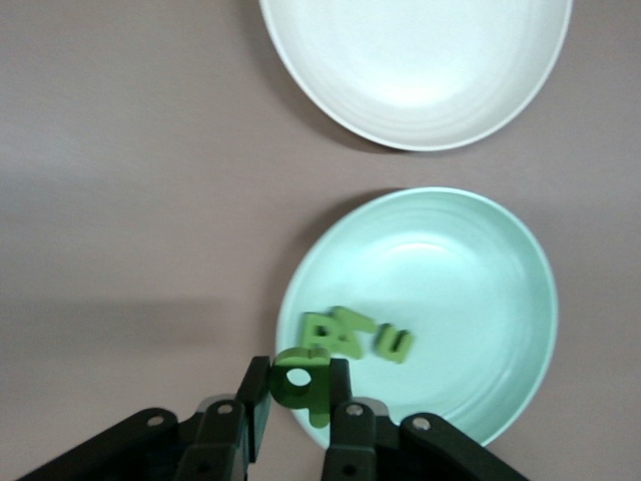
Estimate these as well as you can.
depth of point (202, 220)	0.25 m.
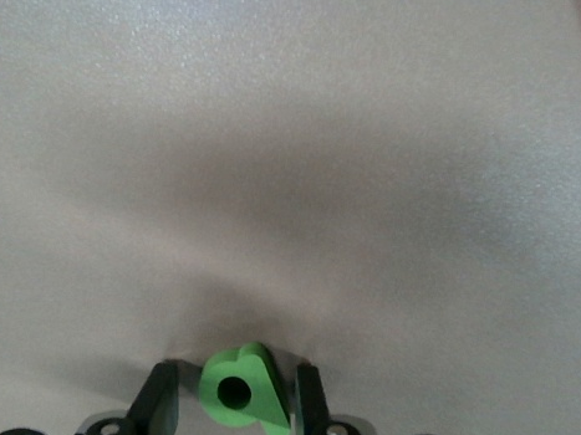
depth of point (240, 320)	0.15 m.
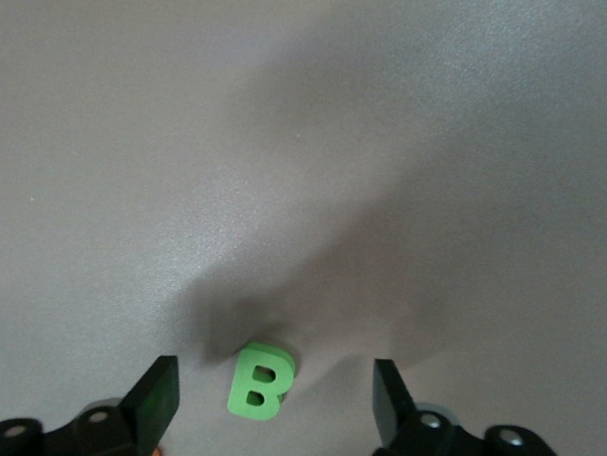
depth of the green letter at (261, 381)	0.16 m.
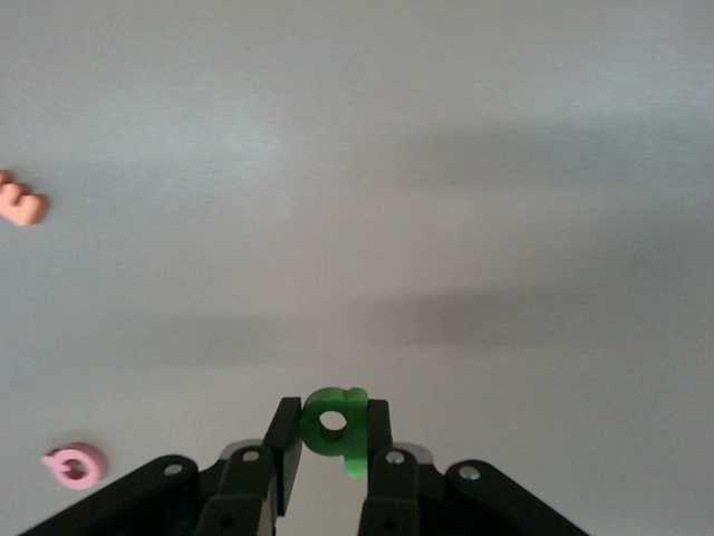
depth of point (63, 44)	0.23 m.
